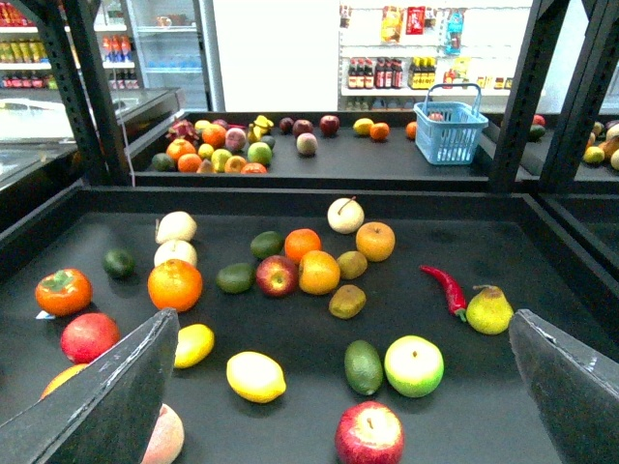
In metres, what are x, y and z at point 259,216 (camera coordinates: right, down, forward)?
(-0.136, -0.056, 1.054)

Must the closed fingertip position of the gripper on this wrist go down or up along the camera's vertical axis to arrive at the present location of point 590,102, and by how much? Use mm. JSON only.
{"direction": "up", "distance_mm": 339}

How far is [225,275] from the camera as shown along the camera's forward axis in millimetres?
758

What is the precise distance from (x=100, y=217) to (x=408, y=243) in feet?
2.748

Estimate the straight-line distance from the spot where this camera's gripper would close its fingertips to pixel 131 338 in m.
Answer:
0.050

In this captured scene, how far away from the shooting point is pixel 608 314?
66.6 centimetres

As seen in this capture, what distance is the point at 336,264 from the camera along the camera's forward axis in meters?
0.769

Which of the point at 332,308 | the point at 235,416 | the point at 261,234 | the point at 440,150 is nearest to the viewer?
the point at 235,416

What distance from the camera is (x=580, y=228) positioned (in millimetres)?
838

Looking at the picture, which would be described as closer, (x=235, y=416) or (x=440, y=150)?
(x=235, y=416)

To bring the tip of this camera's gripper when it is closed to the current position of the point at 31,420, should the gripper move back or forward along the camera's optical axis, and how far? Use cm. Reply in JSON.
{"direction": "back", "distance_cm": 3.9}

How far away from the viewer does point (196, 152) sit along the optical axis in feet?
4.858

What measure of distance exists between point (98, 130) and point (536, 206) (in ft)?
3.703

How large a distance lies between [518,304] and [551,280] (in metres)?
0.124

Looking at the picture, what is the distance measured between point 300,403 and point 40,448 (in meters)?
0.540

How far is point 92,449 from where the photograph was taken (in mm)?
68

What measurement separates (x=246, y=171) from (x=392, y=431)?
925mm

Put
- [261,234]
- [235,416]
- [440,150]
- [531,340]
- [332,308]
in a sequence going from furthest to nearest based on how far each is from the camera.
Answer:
1. [440,150]
2. [261,234]
3. [332,308]
4. [235,416]
5. [531,340]

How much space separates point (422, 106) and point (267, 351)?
131.1cm

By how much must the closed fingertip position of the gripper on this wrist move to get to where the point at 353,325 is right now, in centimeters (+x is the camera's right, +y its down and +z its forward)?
(7.1, 13.6, 58.9)

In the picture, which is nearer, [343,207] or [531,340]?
[531,340]

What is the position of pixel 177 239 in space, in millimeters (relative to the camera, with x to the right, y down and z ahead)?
(-302, 6, 880)

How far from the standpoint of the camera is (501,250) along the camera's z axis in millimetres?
881

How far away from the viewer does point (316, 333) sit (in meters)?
0.676

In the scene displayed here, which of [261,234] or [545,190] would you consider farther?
[545,190]

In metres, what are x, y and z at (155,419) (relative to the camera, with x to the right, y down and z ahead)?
(-0.036, 0.043, 0.089)

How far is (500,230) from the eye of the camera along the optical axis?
95.3cm
